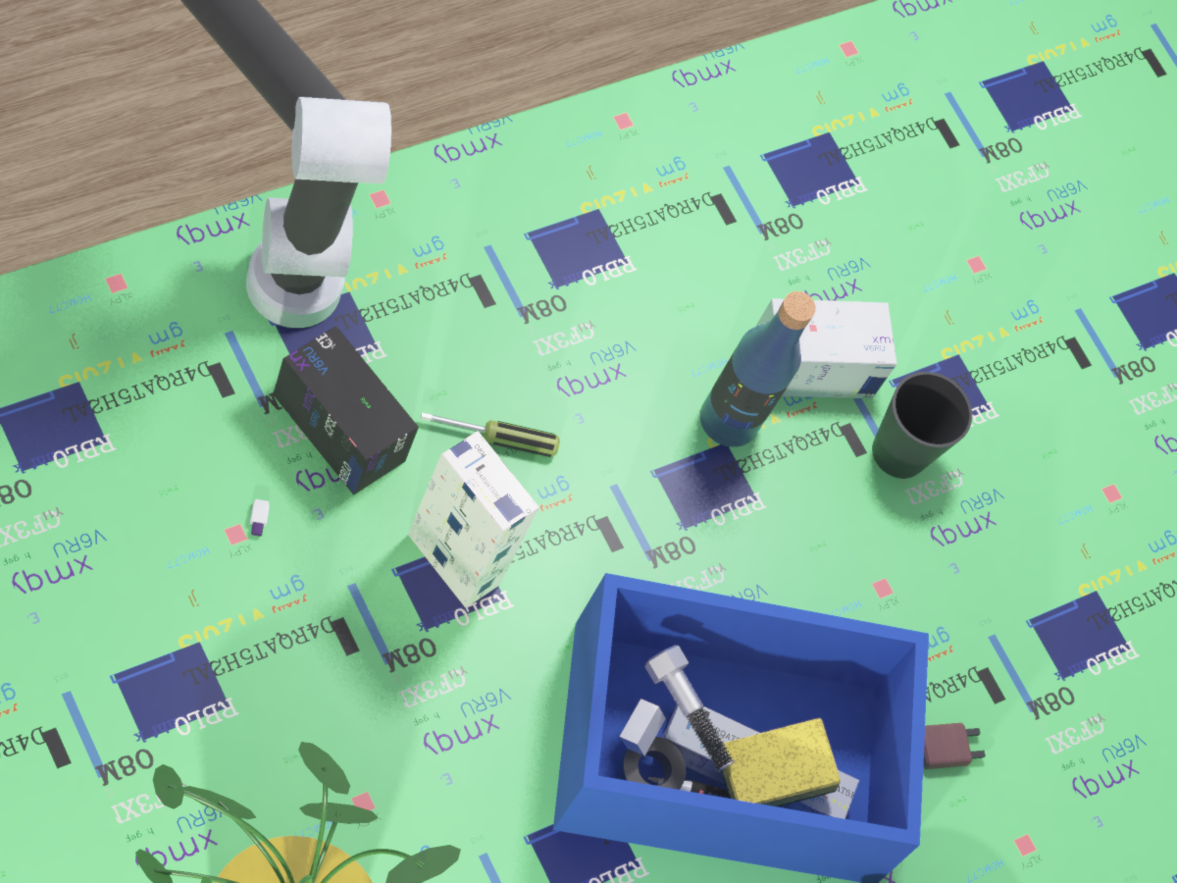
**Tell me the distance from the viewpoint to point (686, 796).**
Roughly 2.31 m.

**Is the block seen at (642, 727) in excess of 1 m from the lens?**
Yes.

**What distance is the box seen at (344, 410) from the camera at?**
Roughly 2.45 m.

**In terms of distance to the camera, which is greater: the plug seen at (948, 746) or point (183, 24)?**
Point (183, 24).

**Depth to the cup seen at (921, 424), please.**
Roughly 2.64 m.

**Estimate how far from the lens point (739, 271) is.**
Roughly 2.70 m.

